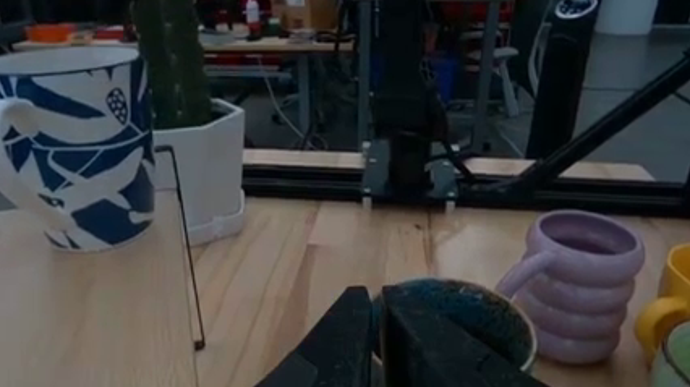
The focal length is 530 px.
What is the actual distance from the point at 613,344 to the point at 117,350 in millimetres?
368

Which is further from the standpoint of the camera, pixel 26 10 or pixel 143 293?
pixel 26 10

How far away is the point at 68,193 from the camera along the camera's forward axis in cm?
27.5

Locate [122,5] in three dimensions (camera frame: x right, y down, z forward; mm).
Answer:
(-102, -86, 241)

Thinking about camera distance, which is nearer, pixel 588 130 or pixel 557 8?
pixel 588 130

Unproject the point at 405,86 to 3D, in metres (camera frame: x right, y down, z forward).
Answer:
(0.071, -0.124, 0.625)

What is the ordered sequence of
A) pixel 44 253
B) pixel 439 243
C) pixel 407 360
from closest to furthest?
1. pixel 407 360
2. pixel 44 253
3. pixel 439 243

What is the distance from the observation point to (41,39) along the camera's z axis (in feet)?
9.33

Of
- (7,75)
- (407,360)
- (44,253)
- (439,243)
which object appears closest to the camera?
(407,360)

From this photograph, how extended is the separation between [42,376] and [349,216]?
0.48 meters

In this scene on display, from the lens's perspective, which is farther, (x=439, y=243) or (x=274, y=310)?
(x=439, y=243)

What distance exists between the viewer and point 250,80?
3.74 m

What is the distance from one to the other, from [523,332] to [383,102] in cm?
39.4

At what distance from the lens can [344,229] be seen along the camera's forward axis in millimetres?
637

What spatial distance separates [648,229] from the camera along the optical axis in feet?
2.11

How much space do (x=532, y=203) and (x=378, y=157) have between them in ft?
0.71

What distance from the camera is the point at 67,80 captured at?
0.25 m

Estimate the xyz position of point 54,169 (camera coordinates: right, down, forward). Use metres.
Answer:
(-0.149, -0.012, 0.265)

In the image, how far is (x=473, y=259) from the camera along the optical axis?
1.877 feet

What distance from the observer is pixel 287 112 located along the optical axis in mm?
3648

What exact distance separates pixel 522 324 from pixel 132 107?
0.826 feet

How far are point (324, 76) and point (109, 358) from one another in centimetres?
321.0

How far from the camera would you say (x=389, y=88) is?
63.0 centimetres
